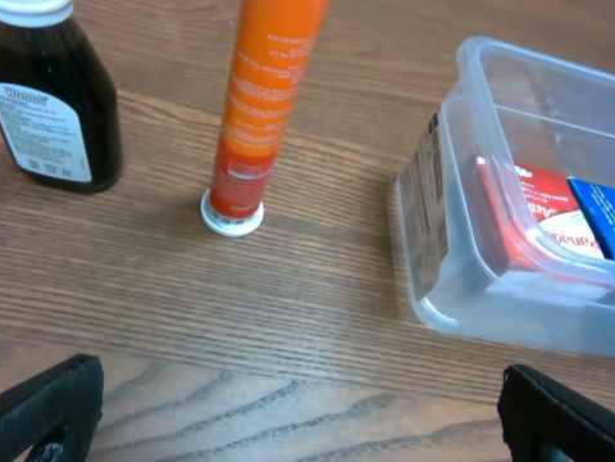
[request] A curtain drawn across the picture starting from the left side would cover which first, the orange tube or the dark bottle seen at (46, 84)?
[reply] the dark bottle
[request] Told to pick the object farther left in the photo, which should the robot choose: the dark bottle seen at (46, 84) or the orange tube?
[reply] the dark bottle
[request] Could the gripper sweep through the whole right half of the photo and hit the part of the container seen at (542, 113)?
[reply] yes
